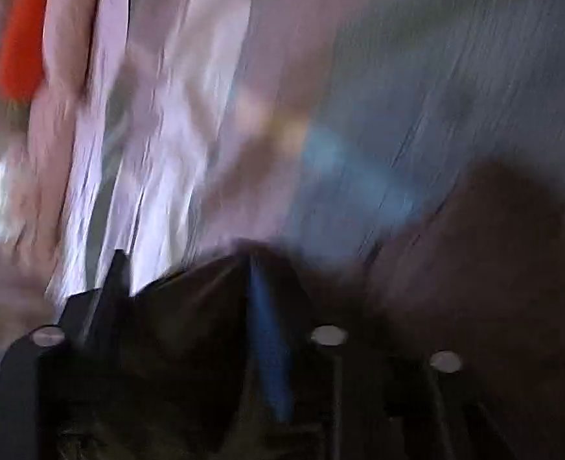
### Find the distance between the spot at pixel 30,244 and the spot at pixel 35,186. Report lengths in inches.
~7.7 in

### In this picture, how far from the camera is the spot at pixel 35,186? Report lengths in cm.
~94.6 cm

